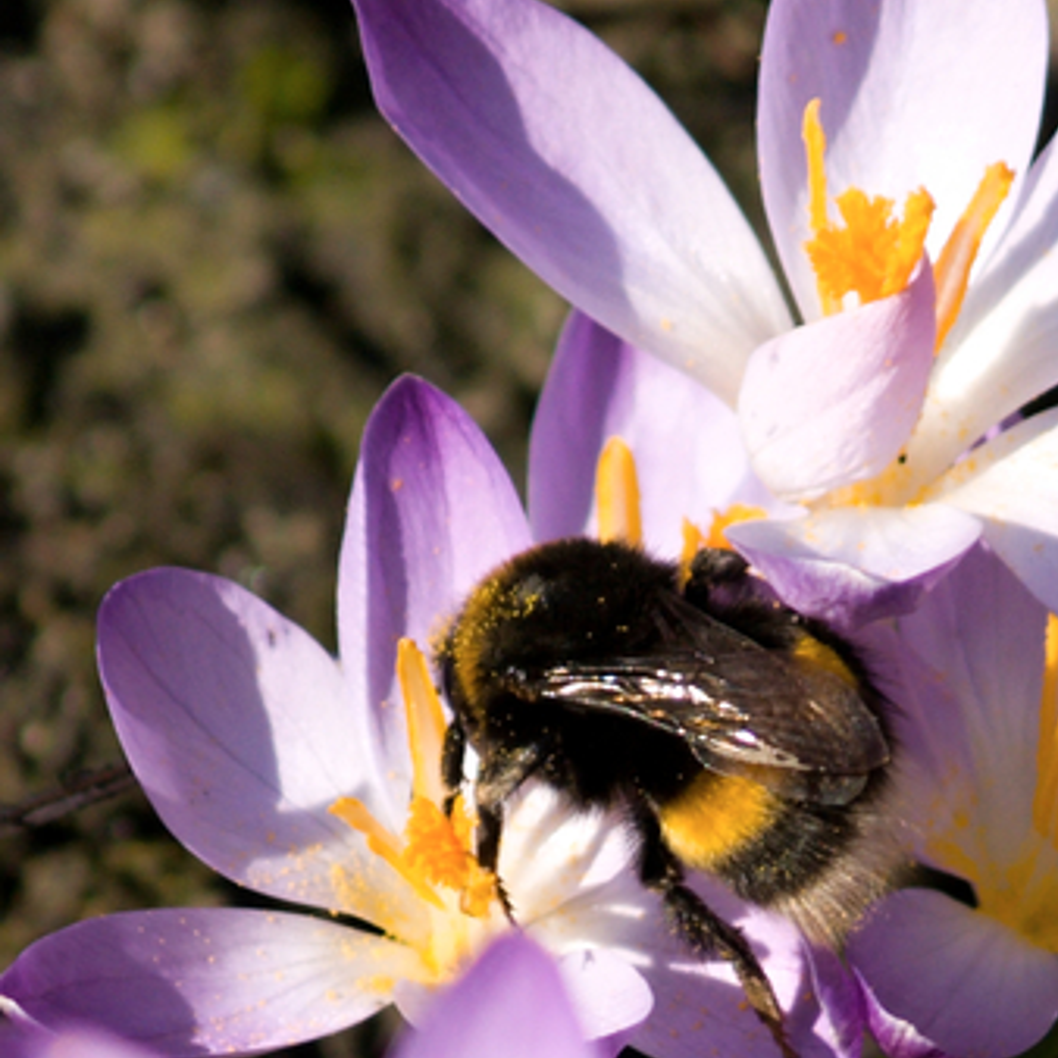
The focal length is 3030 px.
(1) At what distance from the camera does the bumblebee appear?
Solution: approximately 13.6 centimetres
